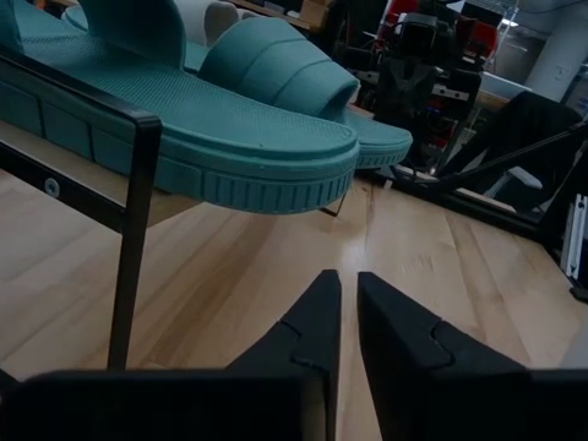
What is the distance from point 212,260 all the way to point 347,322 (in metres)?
0.142

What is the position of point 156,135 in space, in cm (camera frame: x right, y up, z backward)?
(-5.3, 3.3, -15.5)

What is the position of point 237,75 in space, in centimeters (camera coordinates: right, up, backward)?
(-3.6, 9.2, -25.3)

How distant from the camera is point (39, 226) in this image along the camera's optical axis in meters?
0.359

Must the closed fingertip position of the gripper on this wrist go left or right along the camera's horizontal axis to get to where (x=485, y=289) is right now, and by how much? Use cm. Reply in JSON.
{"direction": "right", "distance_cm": 23.3}

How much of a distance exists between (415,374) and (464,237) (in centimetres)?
63.5

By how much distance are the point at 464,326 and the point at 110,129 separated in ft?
1.276

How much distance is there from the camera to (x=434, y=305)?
432 mm

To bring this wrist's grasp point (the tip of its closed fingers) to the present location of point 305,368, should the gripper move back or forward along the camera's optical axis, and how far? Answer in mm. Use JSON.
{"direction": "back", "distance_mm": 51}

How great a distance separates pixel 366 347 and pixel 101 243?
0.332 m

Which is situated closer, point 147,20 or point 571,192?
point 147,20

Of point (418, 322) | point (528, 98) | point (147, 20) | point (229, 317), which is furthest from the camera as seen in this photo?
point (528, 98)

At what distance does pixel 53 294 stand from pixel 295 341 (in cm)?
29.4

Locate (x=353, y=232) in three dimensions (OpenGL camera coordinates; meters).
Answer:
(0.081, -0.016, -0.534)

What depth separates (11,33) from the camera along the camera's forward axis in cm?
19.5

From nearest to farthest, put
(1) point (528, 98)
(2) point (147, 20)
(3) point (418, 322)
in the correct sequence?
(3) point (418, 322), (2) point (147, 20), (1) point (528, 98)

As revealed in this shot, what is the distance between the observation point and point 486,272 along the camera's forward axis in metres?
0.545

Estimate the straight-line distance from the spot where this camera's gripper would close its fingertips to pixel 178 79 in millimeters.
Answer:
187

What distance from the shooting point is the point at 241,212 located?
1.610ft

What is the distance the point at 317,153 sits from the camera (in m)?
0.204

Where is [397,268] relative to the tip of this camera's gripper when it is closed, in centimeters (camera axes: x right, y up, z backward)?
(11.2, -3.9, -37.2)

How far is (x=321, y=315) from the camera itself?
77 millimetres

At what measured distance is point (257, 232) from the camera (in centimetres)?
46.2

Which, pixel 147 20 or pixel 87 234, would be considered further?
pixel 87 234

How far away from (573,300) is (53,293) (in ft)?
2.099

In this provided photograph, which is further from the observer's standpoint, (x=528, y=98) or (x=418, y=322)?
(x=528, y=98)

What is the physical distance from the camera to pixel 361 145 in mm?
258
